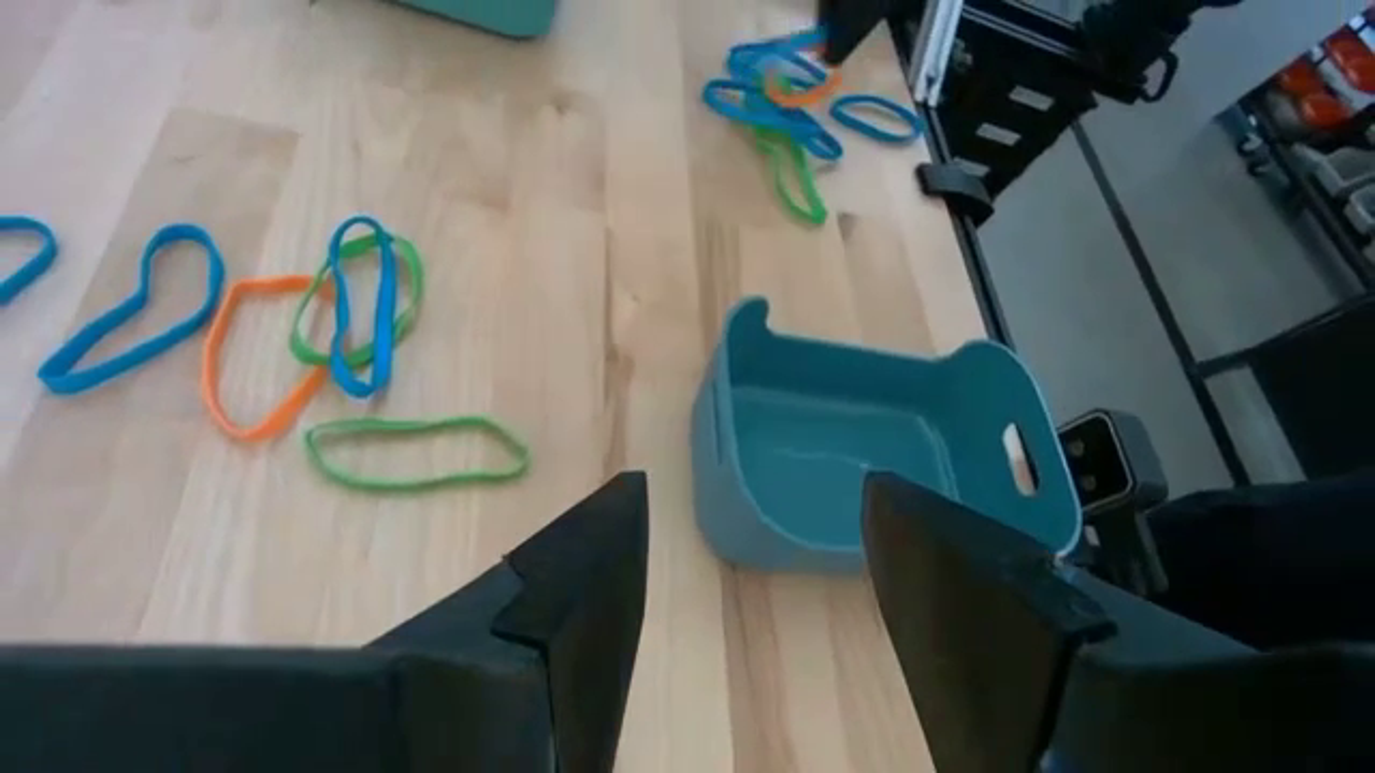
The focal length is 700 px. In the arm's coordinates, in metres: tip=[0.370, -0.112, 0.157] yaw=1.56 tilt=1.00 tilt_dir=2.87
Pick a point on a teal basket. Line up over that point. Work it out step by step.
Teal basket: pixel (881, 449)
Spot straight below the gripper: (547, 703)
Gap right in the picture ≈ 0.145 m
Gap up in the picture ≈ 0.122 m
Picture right, in the arm's axes = (cos(yaw), sin(yaw)) = (cos(1.56), sin(1.56)) = (0.011, 1.000)
Picture up, in the arm's axes = (-sin(yaw), cos(yaw)) = (-1.000, 0.011)
Move = gap right · picture right + gap up · picture up = 0.145 · (0.011, 1.000) + 0.122 · (-1.000, 0.011) = (-0.120, 0.146) m
Goal = tip + move = (0.370, -0.112) + (-0.120, 0.146) = (0.250, 0.034) m
Length of the move = √((-0.120)² + 0.146²) = 0.189 m
Lined up before moving (within 0.02 m)? 0.189 ≥ 0.02, so no
